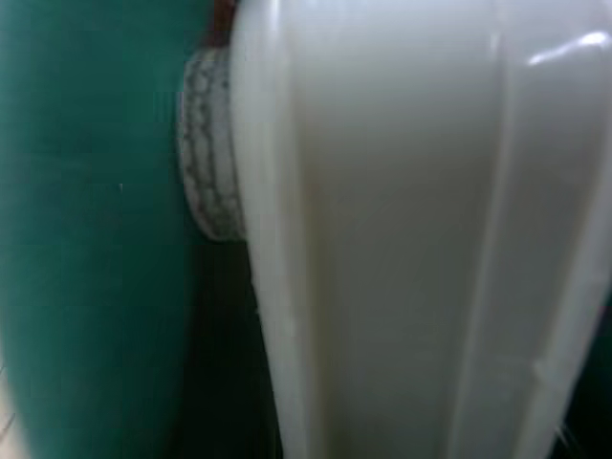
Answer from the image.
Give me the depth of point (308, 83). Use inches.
Approximately 1.8 in.
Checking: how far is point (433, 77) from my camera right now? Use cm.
Approximately 4.8 cm.
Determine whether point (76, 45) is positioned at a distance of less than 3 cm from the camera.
No.
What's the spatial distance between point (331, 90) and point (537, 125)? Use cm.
Approximately 2.7 cm.
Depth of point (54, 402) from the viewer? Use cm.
Approximately 4.7 cm.
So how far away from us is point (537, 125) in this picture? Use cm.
Approximately 4.9 cm.
